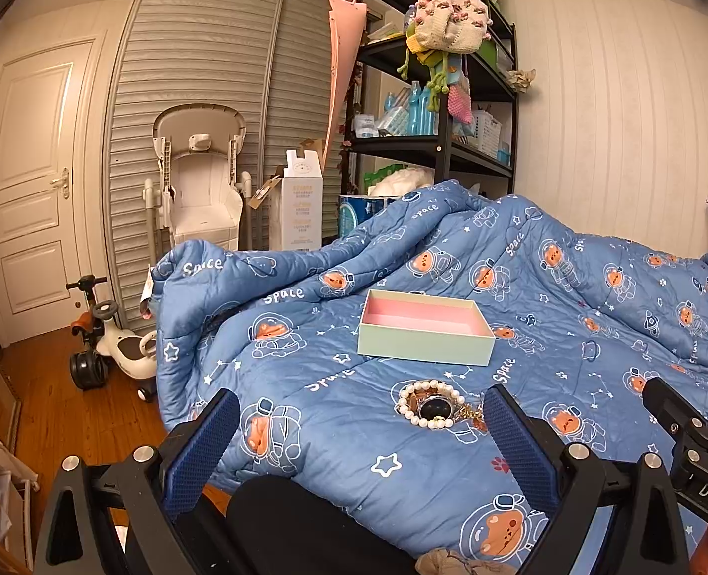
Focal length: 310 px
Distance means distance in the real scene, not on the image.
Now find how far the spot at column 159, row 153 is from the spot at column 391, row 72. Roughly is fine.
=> about 115 cm
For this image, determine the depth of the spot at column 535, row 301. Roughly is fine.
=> about 61 cm
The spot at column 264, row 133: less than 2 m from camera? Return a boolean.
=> true
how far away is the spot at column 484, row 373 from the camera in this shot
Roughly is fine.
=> about 40 cm
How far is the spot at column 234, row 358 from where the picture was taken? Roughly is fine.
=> about 40 cm
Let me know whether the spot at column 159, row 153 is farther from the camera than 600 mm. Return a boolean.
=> true
